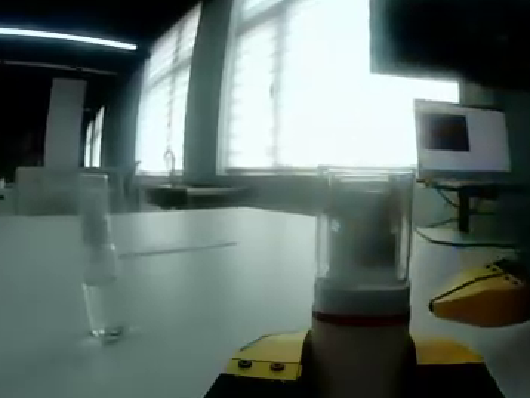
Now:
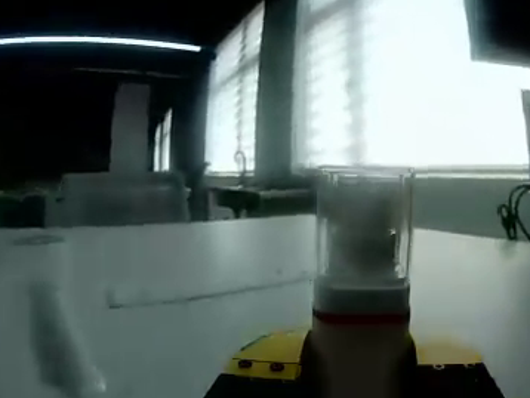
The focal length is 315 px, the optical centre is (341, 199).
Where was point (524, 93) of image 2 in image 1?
[417, 102]
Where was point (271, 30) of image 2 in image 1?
[205, 34]
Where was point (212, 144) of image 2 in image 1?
[142, 143]
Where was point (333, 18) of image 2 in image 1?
[264, 26]
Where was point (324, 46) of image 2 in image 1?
[253, 52]
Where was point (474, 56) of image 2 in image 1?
[373, 70]
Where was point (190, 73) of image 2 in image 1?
[124, 71]
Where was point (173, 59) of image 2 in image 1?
[109, 57]
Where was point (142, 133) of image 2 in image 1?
[76, 130]
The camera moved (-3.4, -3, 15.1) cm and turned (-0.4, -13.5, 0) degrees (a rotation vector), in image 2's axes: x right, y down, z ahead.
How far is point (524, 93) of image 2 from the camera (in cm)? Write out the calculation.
In image 1: (417, 102)
Lens distortion: too large to triangulate
Depth ≈ 66.7 cm
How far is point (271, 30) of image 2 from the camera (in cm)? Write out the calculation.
In image 1: (205, 34)
Lens distortion: too large to triangulate
Depth ≈ 249.2 cm
